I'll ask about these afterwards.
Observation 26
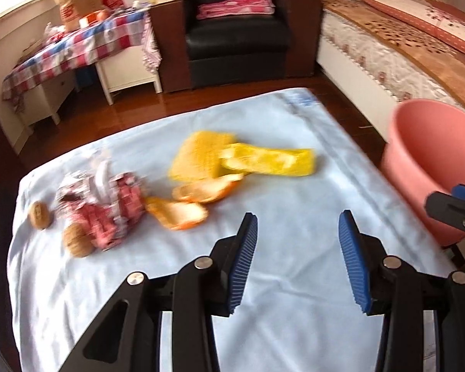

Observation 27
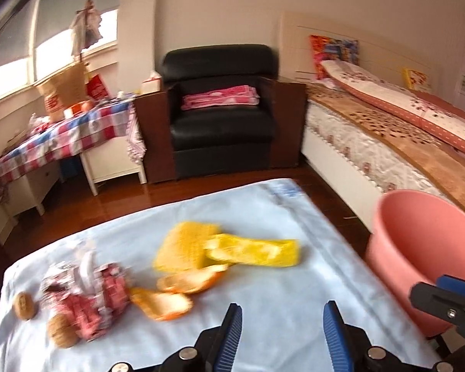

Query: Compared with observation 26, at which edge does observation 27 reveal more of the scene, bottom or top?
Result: top
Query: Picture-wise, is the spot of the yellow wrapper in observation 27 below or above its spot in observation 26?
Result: below
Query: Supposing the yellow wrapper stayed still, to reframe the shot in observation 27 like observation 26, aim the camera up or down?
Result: down
